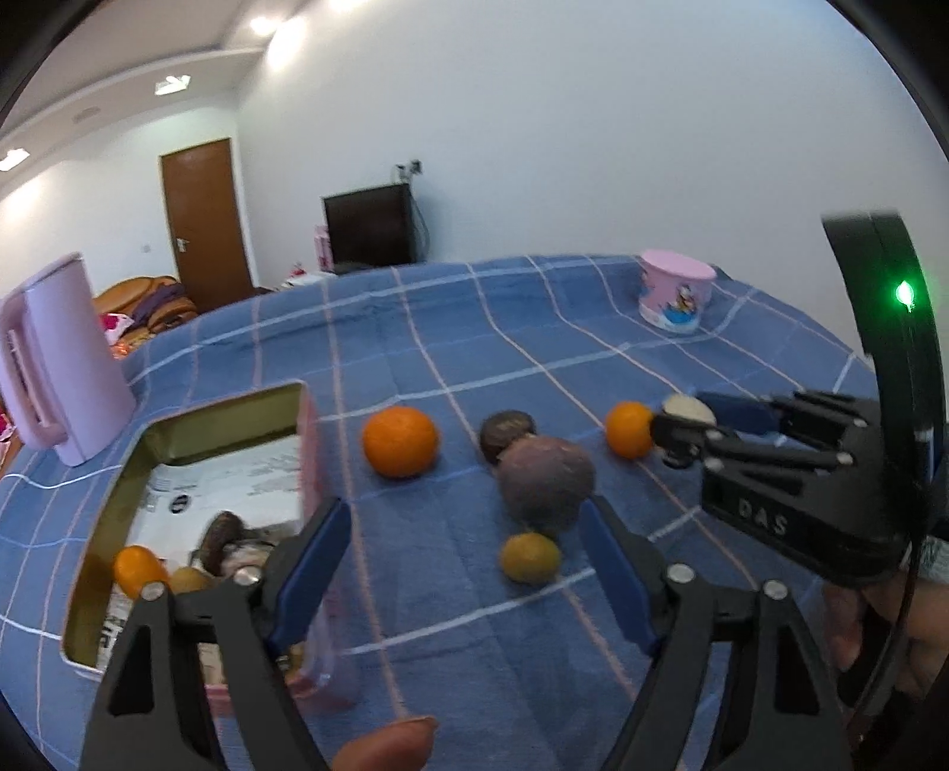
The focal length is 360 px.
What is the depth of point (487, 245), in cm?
139.5
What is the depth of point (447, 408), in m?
0.275
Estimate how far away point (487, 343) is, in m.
0.366
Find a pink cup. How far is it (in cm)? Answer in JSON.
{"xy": [677, 282], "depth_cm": 35.2}
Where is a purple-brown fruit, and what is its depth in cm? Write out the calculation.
Pixel: (545, 475)
Endpoints: (520, 520), (566, 441)
Apparent span = sqrt((566 - 520)^2 + (520 - 441)^2) = 91 px
Real span: about 4.4 cm
Distance from the camera = focal length * real span / apparent span = 360 * 4.4 / 91 = 17.4 cm
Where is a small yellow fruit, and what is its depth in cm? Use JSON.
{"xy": [528, 558], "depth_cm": 14.5}
